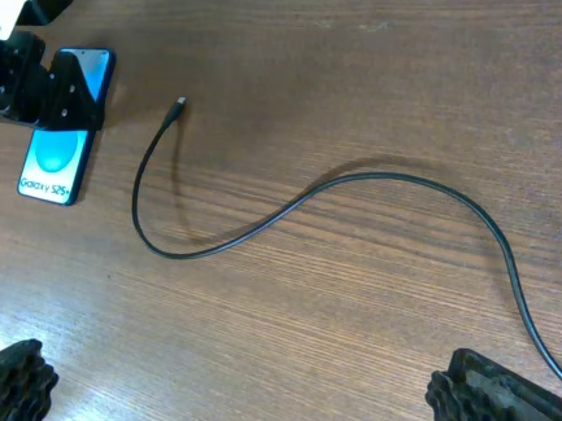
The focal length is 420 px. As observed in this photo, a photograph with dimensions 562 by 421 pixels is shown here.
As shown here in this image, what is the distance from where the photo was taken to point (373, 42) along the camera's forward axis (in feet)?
1.09

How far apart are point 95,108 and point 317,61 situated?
8.14 inches

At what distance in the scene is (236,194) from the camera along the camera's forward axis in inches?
13.41

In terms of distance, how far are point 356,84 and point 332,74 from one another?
0.02 meters

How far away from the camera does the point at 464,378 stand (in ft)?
0.30

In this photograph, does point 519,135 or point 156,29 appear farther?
point 156,29

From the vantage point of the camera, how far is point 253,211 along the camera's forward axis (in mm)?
334

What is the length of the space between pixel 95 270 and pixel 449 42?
0.34 meters

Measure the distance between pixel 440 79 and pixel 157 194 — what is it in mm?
242

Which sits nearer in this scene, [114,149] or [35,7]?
[35,7]

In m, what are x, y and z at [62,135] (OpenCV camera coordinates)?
(-0.214, -0.074, 0.396)

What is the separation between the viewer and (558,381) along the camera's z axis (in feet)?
0.85

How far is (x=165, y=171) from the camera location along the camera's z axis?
36.4cm

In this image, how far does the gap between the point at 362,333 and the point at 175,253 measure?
0.16m

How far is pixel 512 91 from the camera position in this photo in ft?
0.97

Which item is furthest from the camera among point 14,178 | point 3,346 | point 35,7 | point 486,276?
point 14,178

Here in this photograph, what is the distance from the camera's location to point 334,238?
0.31 metres

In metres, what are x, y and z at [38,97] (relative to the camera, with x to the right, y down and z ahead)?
(-0.192, -0.089, 0.318)

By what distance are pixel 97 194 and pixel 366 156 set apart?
244 mm

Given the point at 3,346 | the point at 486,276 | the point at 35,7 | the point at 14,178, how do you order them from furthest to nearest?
the point at 14,178 > the point at 3,346 > the point at 35,7 > the point at 486,276

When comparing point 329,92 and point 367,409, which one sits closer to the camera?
point 367,409

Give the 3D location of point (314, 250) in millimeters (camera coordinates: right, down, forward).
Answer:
(24, 30, 314)

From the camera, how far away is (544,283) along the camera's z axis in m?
0.27
